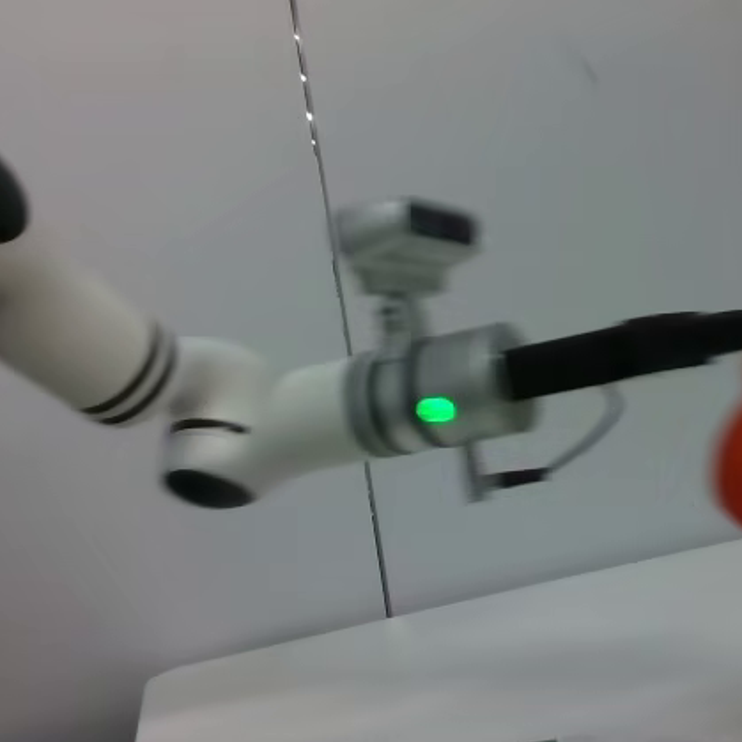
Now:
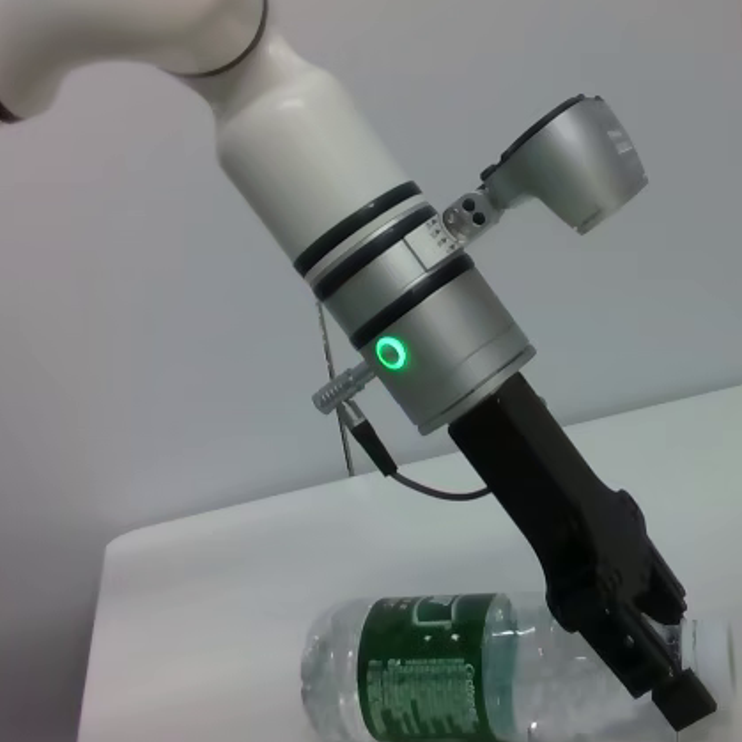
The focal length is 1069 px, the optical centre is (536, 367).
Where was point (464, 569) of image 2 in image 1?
[503, 703]
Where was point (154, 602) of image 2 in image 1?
[193, 737]
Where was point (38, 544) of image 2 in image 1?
[78, 682]
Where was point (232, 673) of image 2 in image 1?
out of view
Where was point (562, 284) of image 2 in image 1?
[597, 426]
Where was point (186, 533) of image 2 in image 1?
[225, 672]
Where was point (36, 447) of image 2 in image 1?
[84, 583]
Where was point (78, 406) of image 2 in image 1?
[127, 543]
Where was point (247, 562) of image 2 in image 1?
[285, 698]
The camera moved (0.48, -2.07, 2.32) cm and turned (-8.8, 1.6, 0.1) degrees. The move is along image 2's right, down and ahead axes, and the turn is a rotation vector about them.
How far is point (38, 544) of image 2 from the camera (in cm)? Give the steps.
Match in image 1: (78, 682)
Lens distortion: small
Without the rotation = (78, 682) rotated by (8.8, -1.6, -0.1) degrees = (58, 513)
Shift in y = 513 - 544 = -31 px
Pixels from centre = 513 - 367 = 146 px
Depth = (focal length * move down - pixels from centre * move ahead) / shift = (1069 * (-2.07) - 146 * 2.32) / (-31) = (-2212.83 - 338.72) / (-31) = -2551.55 / (-31) = 82.3 cm
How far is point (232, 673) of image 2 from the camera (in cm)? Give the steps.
Match in image 1: out of view, so can't triangulate
Depth by eye: about 55.8 cm
